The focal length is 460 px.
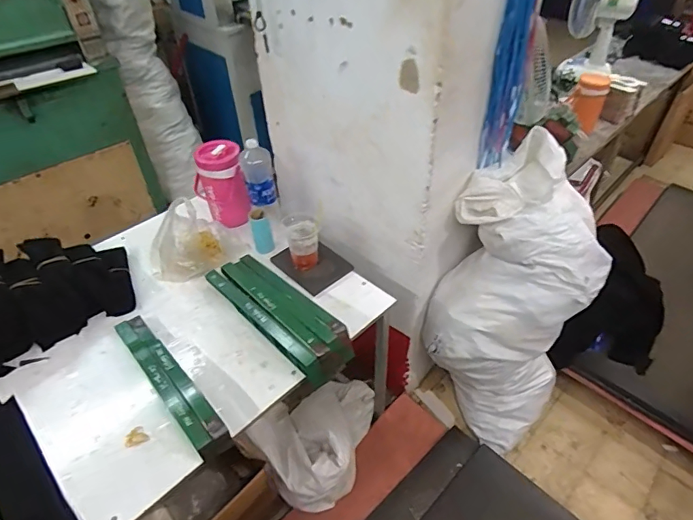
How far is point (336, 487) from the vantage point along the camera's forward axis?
1330 millimetres

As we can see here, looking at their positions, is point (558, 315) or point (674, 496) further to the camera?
point (674, 496)

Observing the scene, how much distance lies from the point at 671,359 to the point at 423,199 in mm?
1219

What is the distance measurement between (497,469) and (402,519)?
347 mm

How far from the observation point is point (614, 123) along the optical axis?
1.835 meters

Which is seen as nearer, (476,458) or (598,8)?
(476,458)

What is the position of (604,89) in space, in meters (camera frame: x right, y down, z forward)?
(0.988, -0.651, 1.709)

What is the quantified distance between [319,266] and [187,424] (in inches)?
22.80

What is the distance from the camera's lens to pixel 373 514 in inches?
56.71

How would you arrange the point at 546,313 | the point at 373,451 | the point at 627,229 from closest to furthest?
the point at 546,313 < the point at 373,451 < the point at 627,229

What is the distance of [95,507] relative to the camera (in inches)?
35.90

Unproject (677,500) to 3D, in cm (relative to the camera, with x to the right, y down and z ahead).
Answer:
(115.6, 83.8, 154.5)

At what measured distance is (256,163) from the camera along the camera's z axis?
130.2 centimetres

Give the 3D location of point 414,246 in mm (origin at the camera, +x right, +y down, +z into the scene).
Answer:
(198, -39, 1322)

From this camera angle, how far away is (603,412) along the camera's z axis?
1.736 m

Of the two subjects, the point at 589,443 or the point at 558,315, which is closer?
the point at 558,315

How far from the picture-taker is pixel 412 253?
1344mm

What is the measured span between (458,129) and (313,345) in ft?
1.967

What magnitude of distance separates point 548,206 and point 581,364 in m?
0.731

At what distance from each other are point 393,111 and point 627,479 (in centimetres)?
149.6

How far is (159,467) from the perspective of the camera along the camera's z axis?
964 mm

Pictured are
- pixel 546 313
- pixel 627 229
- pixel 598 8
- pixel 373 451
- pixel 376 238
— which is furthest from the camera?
pixel 627 229

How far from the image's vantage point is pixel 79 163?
6.844ft
